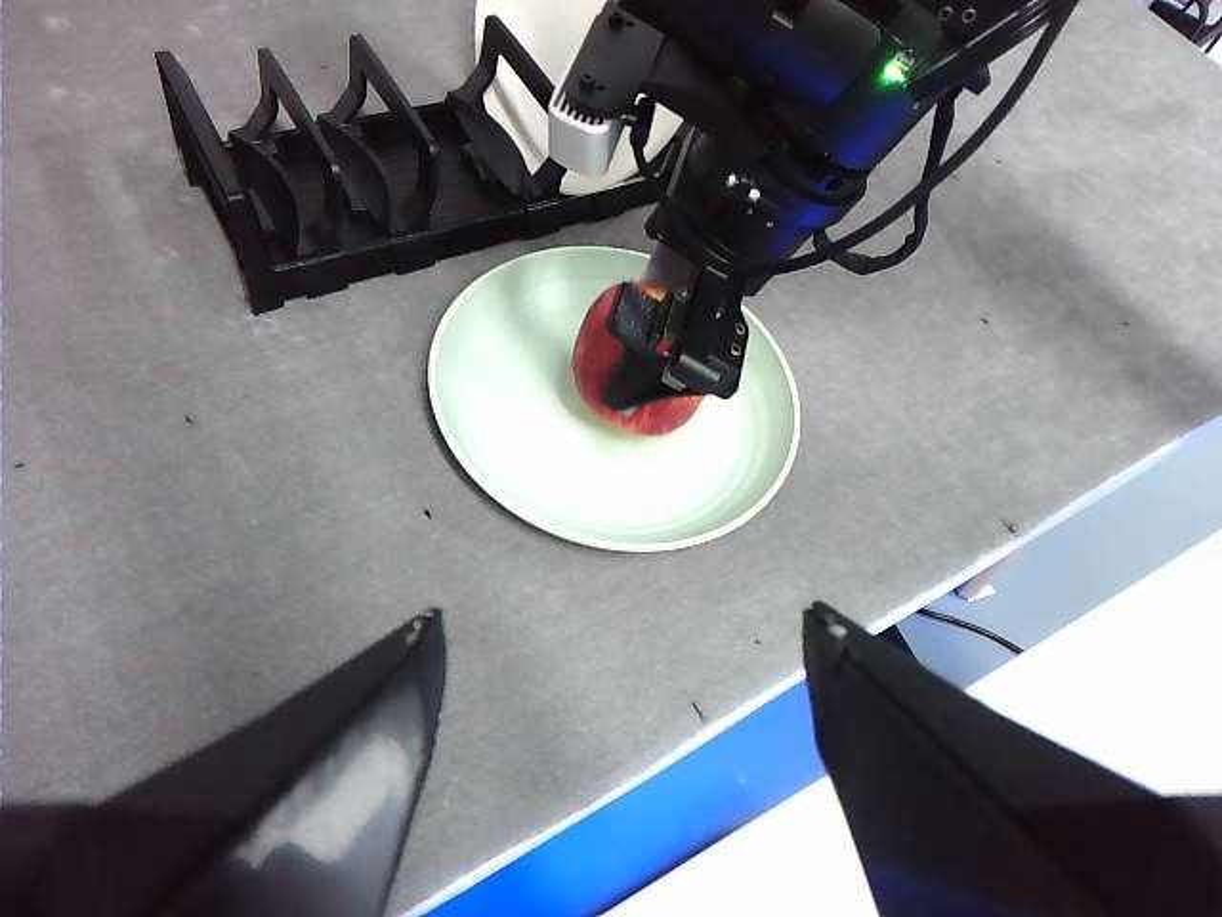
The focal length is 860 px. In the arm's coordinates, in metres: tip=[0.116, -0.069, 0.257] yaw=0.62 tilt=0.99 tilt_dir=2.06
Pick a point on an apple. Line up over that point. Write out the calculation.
Apple: pixel (596, 348)
Going straight down, the gripper lands at: (499, 906)
Gap right in the picture ≈ 0.022 m
Gap up in the picture ≈ 0.235 m
Picture right, in the arm's axes = (cos(yaw), sin(yaw)) = (cos(0.62), sin(0.62)) = (0.814, 0.581)
Picture up, in the arm's axes = (-sin(yaw), cos(yaw)) = (-0.581, 0.814)
Move = gap right * picture right + gap up * picture up = 0.022 * (0.814, 0.581) + 0.235 * (-0.581, 0.814) = (-0.119, 0.204) m
Target = tip + move = (0.116, -0.069) + (-0.119, 0.204) = (-0.003, 0.135) m
Length of the move = sqrt((-0.119)^2 + 0.204^2) = 0.236 m
Already lined up (within 0.02 m)? 0.236 >= 0.02, so no
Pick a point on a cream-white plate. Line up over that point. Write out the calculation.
Cream-white plate: pixel (608, 488)
Going straight down, the gripper lands at: (499, 906)
Gap right in the picture ≈ 0.038 m
Gap up in the picture ≈ 0.191 m
Picture right, in the arm's axes = (cos(yaw), sin(yaw)) = (cos(0.62), sin(0.62)) = (0.814, 0.581)
Picture up, in the arm's axes = (-sin(yaw), cos(yaw)) = (-0.581, 0.814)
Move = gap right * picture right + gap up * picture up = 0.038 * (0.814, 0.581) + 0.191 * (-0.581, 0.814) = (-0.080, 0.178) m
Target = tip + move = (0.116, -0.069) + (-0.080, 0.178) = (0.036, 0.109) m
Length of the move = sqrt((-0.080)^2 + 0.178^2) = 0.195 m
Already lined up (within 0.02 m)? 0.195 >= 0.02, so no
